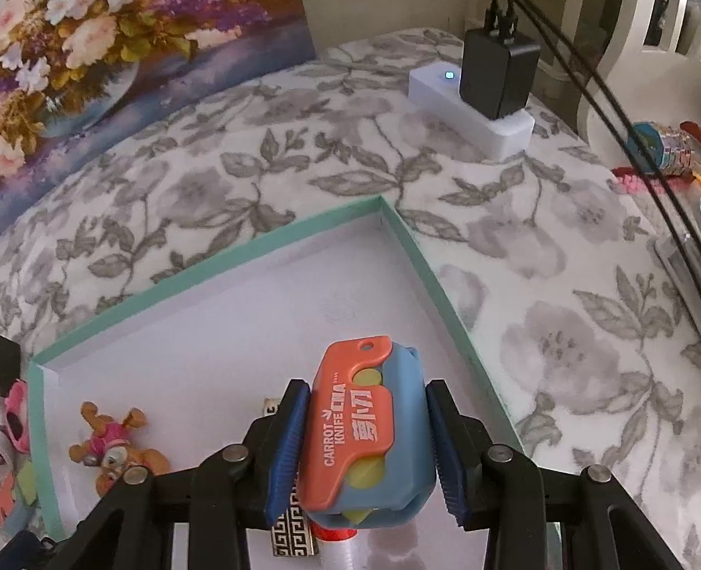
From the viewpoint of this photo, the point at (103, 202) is 11.2 inches away.
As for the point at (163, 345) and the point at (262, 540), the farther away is the point at (163, 345).
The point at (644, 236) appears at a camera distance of 7.7 inches.
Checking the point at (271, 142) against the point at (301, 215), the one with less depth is the point at (301, 215).
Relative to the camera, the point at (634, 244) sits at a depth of 7.6 inches.
